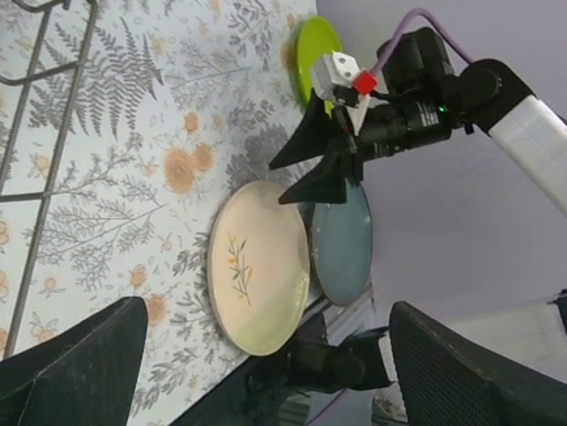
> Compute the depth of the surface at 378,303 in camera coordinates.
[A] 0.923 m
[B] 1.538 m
A
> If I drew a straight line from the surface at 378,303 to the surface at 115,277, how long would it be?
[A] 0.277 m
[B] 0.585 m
B
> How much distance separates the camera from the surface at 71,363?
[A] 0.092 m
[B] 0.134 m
A
